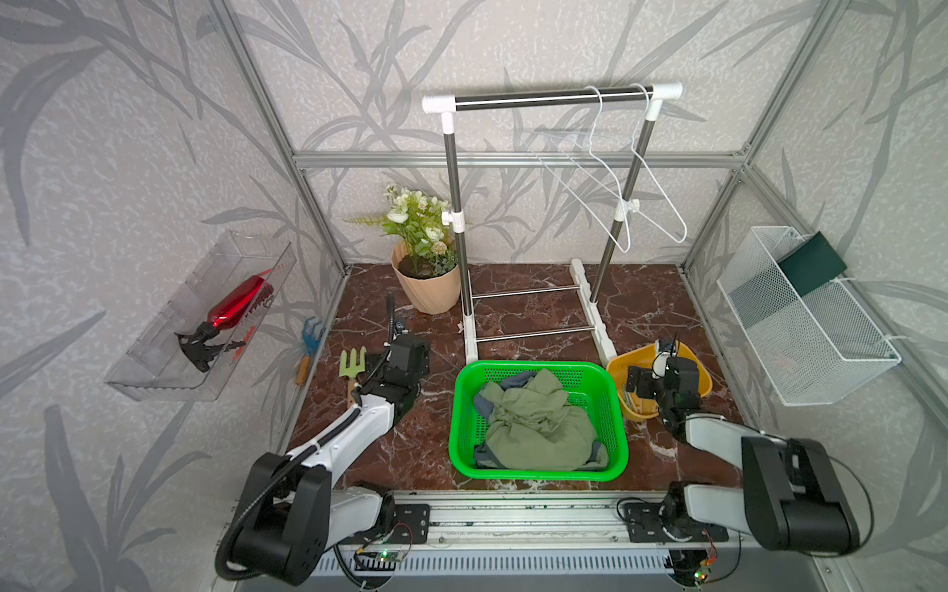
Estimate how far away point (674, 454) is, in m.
0.843
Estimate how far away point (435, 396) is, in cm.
93.9
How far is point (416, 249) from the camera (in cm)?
98.8
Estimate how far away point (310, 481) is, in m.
0.419
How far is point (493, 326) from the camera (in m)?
1.076
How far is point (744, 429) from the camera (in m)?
0.548
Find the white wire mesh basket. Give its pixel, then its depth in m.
(815, 356), 0.630 m
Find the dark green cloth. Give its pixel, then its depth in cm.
(802, 267), 74.8 cm
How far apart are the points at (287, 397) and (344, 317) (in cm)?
26.1
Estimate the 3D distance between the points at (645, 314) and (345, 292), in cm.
94.2
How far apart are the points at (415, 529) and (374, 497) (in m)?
0.171
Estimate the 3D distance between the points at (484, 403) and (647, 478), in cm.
39.9
